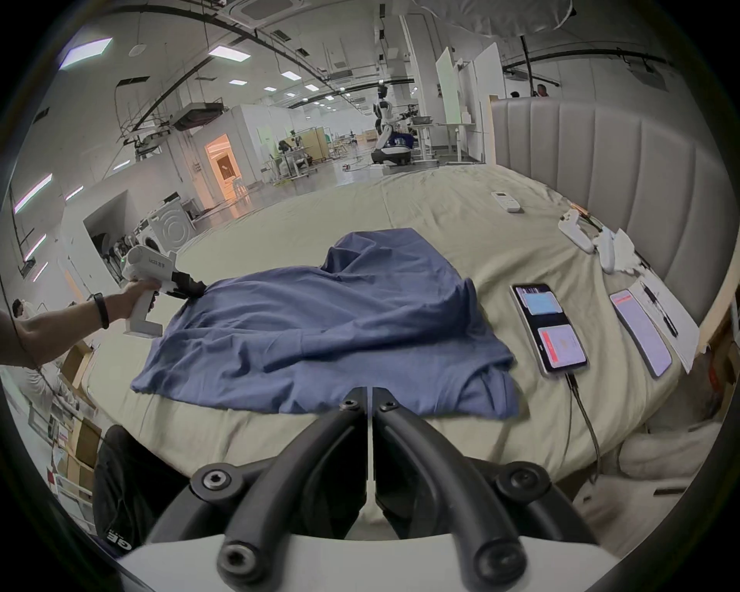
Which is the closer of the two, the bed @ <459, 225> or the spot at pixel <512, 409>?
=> the spot at pixel <512, 409>
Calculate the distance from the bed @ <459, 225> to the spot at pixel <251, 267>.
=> roughly 51.1 centimetres
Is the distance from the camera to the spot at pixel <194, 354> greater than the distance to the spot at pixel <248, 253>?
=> no
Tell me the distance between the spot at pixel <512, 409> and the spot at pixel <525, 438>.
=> roughly 3.4 centimetres
